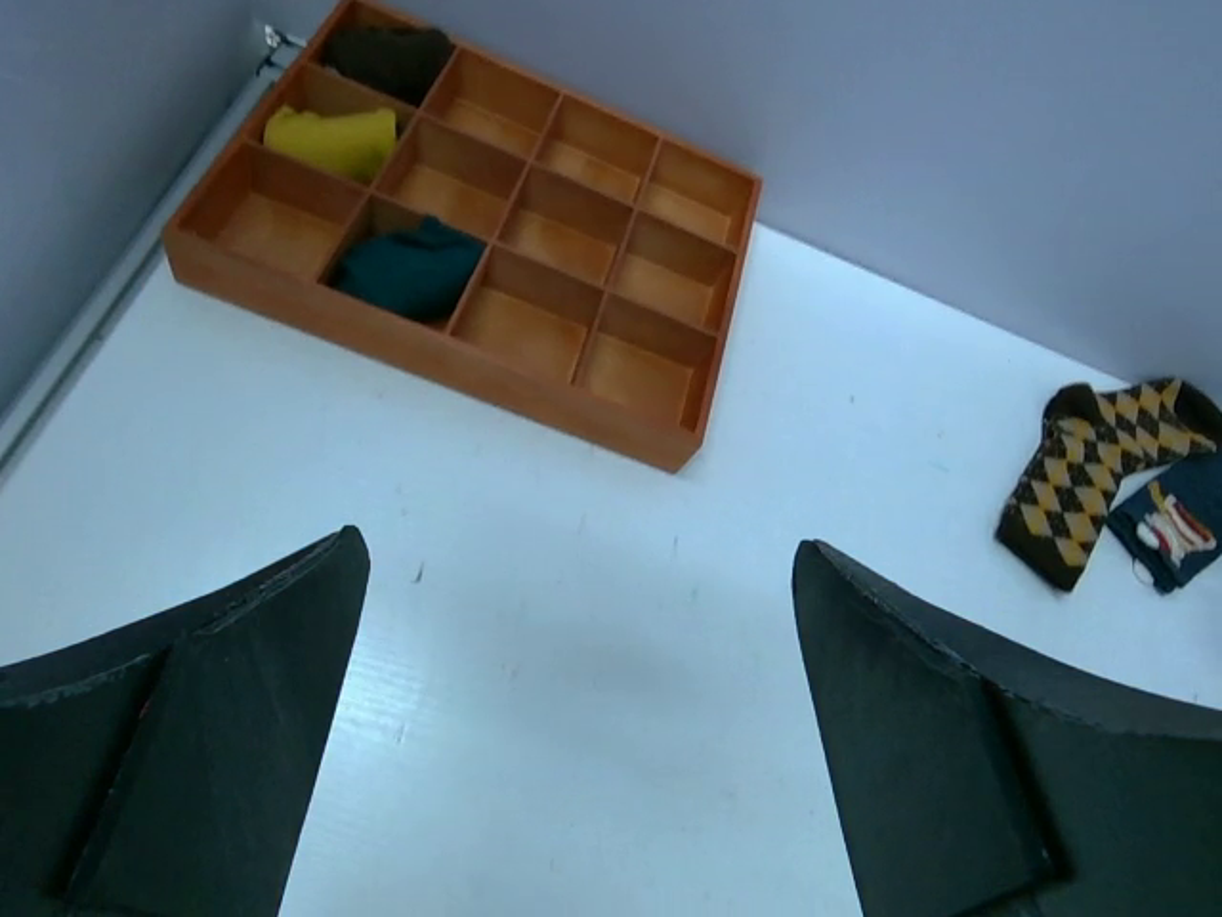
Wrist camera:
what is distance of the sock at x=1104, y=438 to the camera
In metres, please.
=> 0.649
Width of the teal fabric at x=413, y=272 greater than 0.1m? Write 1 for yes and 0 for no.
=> 0
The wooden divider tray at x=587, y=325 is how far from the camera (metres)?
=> 0.539
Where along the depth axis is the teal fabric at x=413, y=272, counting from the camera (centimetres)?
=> 47.1
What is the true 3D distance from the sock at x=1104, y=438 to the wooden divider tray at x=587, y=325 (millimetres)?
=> 470
